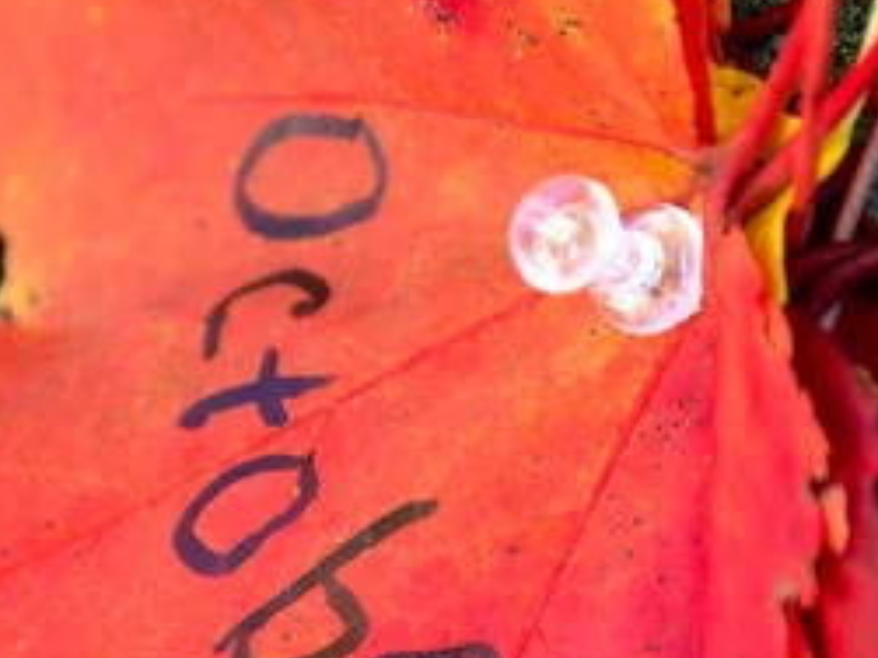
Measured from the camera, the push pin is 14.4 cm away.
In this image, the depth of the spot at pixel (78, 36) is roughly 15.3 cm.
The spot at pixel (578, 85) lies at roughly 14.8 cm from the camera.
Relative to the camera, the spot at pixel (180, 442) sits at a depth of 15.4 cm.
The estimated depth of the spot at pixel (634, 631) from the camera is 14.3 cm.
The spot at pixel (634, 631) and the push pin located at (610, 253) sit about 2.9 cm from each other.
